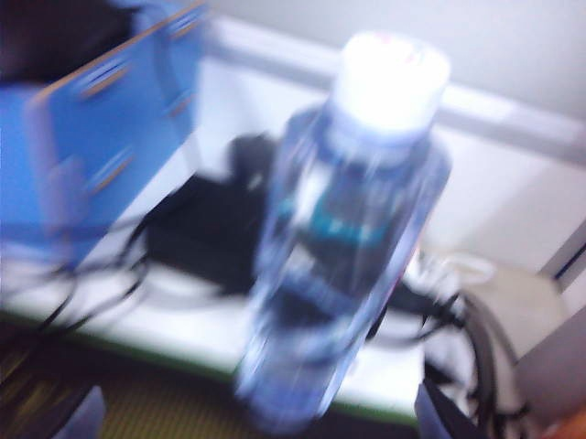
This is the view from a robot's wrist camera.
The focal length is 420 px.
The range offset of the spot at (212,123) beyond the spot at (141,182) is 88 millimetres.
distance from the spot at (428,316) to the spot at (468,398) is roughly 83 millimetres
The spot at (71,362) lies at roughly 222 millimetres from the camera.
